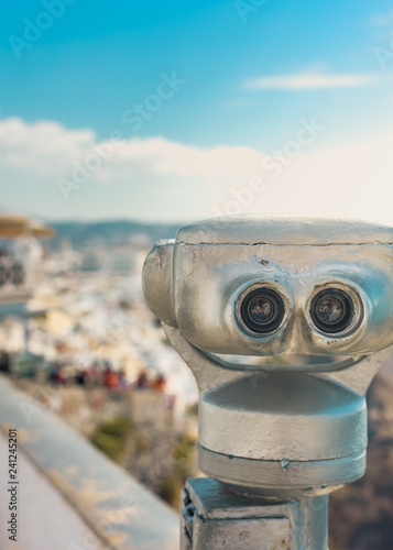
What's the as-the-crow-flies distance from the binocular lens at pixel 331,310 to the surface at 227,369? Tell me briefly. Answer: distance from the binocular lens at pixel 331,310 to the surface at 227,369 is roughly 117 millimetres
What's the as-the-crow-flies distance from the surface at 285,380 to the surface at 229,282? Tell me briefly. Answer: distance from the surface at 285,380 to the surface at 229,282 is roughly 110 millimetres
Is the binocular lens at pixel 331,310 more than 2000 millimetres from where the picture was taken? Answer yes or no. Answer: No.
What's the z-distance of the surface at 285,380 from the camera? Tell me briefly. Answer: The range from the camera to the surface at 285,380 is 941 millimetres.
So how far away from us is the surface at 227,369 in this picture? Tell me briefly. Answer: The camera is separated from the surface at 227,369 by 950 millimetres.
